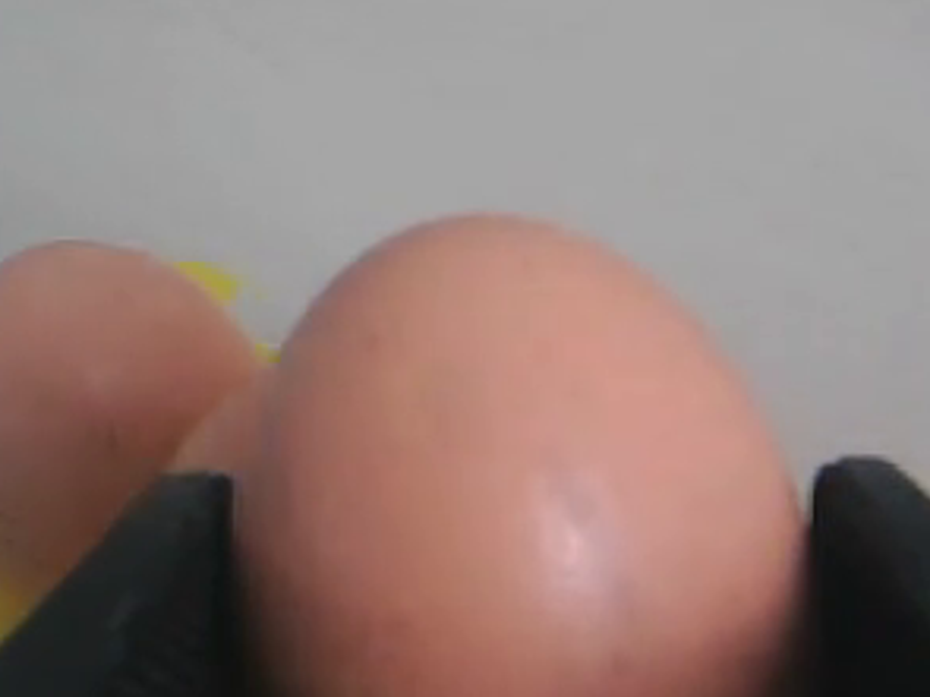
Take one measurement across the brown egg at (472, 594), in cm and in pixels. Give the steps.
Physical size: about 3.8 cm
Endpoints: (245, 599), (802, 588)
Apparent size = sqrt((802 - 245)^2 + (599 - 588)^2) = 557 px
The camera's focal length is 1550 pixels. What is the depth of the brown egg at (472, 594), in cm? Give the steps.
Distance from the camera = focal length * physical size / apparent size = 1550 * 3.8 / 557 = 10.6 cm
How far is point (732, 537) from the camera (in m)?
0.10
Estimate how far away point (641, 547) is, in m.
0.10
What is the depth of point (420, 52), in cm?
32.6
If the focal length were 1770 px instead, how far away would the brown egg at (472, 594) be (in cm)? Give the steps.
Distance from the camera = focal length * physical size / apparent size = 1770 * 3.8 / 557 = 12.1 cm
